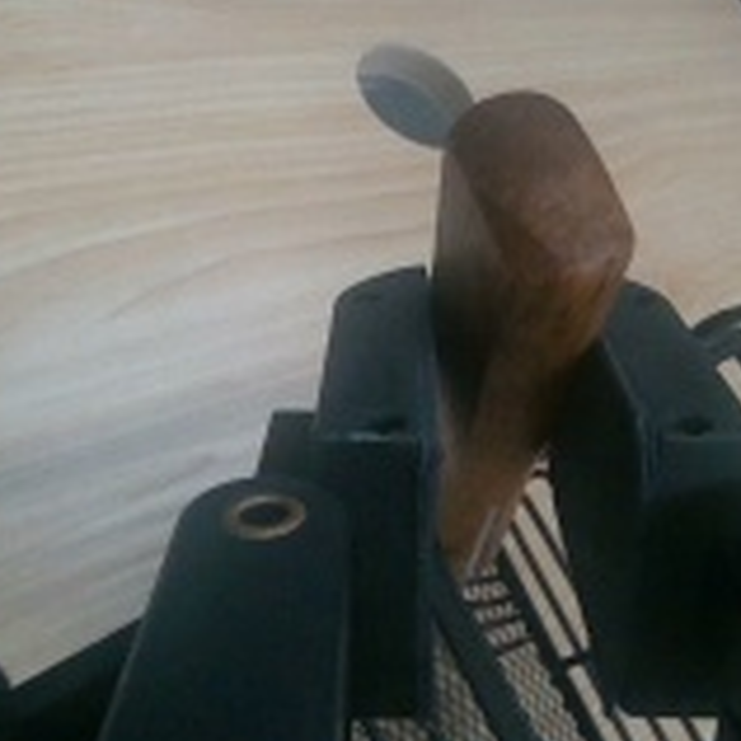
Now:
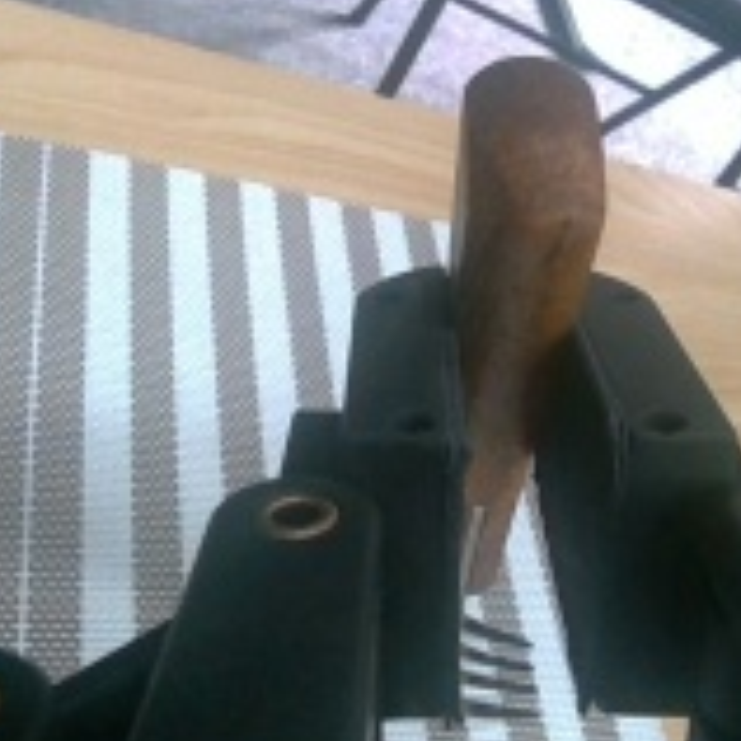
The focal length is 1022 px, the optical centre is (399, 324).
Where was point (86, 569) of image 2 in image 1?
out of view
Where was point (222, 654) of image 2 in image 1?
on the gripper
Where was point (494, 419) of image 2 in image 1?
on the gripper
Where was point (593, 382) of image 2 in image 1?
on the gripper
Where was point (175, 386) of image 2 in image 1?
out of view
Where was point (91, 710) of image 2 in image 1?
on the gripper
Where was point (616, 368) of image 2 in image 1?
on the gripper
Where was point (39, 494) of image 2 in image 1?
out of view
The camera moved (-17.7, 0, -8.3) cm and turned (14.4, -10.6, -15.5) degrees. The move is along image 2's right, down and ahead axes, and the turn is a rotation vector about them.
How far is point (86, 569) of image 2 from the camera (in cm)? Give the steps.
Match in image 1: out of view, so can't triangulate
Depth ≈ 22.3 cm
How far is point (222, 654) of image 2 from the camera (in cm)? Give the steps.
Match in image 1: it moves with the camera, so can't triangulate
Depth ≈ 5.9 cm
